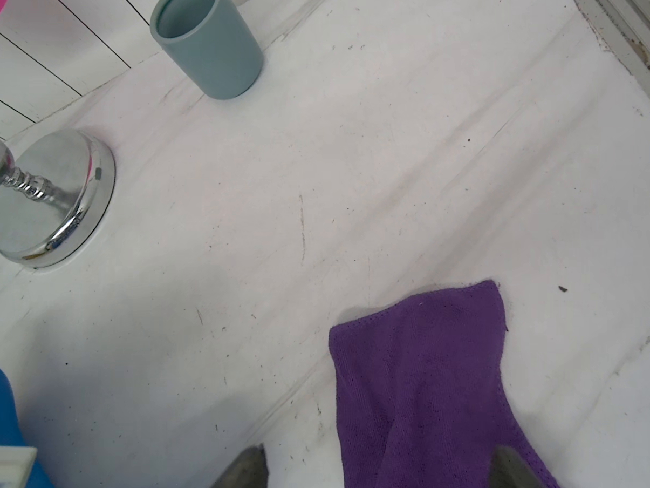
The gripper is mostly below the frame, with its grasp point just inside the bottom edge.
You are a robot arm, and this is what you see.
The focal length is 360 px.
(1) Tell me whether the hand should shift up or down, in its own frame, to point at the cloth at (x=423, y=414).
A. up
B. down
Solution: B
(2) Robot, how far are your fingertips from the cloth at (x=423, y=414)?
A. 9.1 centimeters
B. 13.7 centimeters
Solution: B
